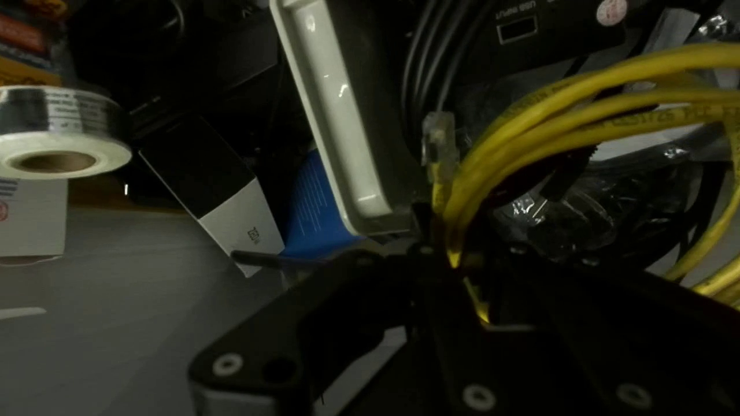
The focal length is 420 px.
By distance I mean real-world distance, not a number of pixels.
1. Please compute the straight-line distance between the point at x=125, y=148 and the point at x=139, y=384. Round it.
22 cm.
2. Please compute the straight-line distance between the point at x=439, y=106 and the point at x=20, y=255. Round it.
25 cm.
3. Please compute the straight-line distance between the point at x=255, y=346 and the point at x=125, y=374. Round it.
31 cm.
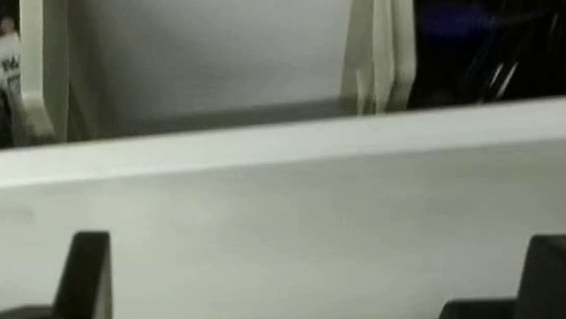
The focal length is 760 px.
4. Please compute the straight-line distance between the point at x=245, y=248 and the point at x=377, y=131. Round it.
10 cm.
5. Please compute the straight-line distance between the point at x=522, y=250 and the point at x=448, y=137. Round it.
12 cm.
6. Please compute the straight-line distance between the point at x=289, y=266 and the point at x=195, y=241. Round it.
6 cm.
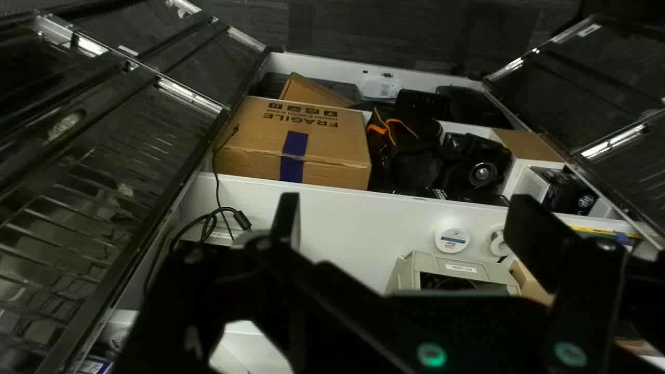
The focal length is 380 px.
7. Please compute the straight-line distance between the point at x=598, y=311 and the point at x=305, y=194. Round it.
67 cm.
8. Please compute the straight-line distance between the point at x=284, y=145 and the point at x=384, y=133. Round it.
29 cm.
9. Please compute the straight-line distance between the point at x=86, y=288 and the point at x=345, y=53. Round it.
163 cm.
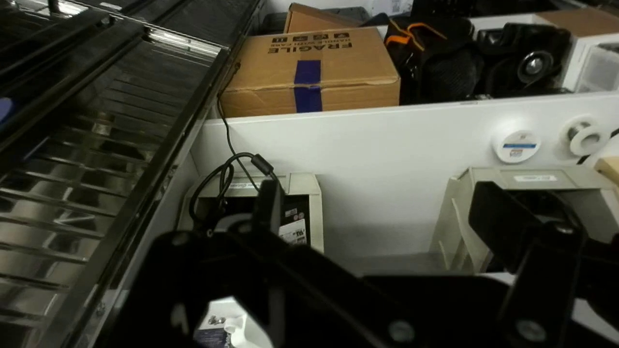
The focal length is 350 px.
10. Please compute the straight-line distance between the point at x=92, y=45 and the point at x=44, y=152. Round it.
30 cm.
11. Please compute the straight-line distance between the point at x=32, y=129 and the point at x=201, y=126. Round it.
21 cm.
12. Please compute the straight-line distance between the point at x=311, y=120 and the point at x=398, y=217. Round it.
28 cm.
